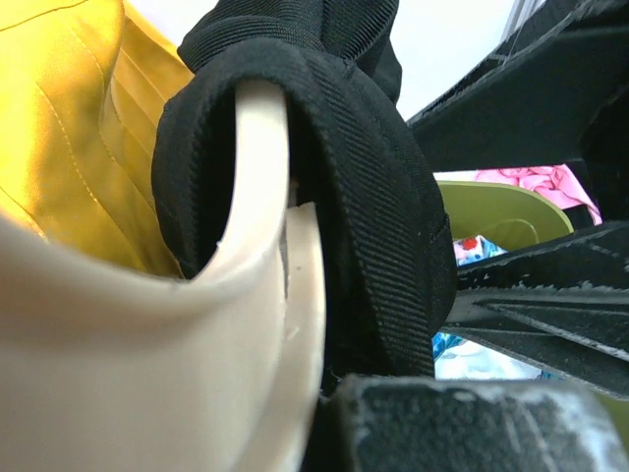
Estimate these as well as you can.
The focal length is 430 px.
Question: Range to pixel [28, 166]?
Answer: around 6.5 inches

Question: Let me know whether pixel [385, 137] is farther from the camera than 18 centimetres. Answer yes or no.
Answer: no

